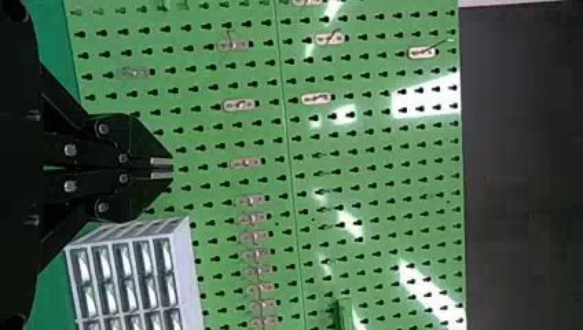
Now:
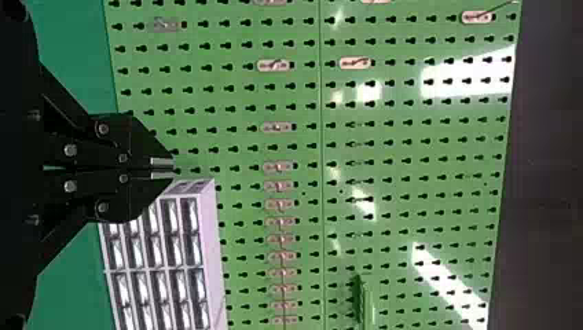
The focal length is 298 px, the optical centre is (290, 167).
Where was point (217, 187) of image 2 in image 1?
[192, 224]
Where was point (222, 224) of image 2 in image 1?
[198, 261]
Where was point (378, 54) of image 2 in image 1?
[337, 89]
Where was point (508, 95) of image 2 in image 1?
[458, 119]
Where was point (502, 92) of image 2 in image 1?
[453, 117]
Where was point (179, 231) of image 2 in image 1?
[153, 273]
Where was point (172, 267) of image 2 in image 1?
[147, 310]
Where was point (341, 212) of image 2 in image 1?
[315, 240]
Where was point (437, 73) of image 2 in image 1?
[393, 103]
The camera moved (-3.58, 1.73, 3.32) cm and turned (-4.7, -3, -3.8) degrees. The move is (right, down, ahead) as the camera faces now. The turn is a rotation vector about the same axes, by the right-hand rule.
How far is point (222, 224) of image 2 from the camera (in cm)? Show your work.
Same point in image 1: (198, 261)
Lens distortion: small
Corrected for the turn = (198, 261) rotated by (4.7, 3, 3.8) degrees = (212, 228)
Shift in x = 212 - 222 = -10 px
Pixels from centre = 212 - 290 = -78 px
Depth = (focal length * move right - pixels from centre * move ahead) / shift = (298 * (-3.58) - (-78) * 3.32) / (-10) = (-1066.84 - (-258.96)) / (-10) = -807.88 / (-10) = 80.8 cm
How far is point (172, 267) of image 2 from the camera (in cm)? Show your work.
Same point in image 1: (147, 310)
Lens distortion: small
Corrected for the turn = (147, 310) rotated by (4.7, 3, 3.8) degrees = (162, 270)
Shift in x = 162 - 172 = -10 px
Pixels from centre = 162 - 290 = -128 px
Depth = (focal length * move right - pixels from centre * move ahead) / shift = (298 * (-3.58) - (-128) * 3.32) / (-10) = (-1066.84 - (-424.96)) / (-10) = -641.88 / (-10) = 64.2 cm
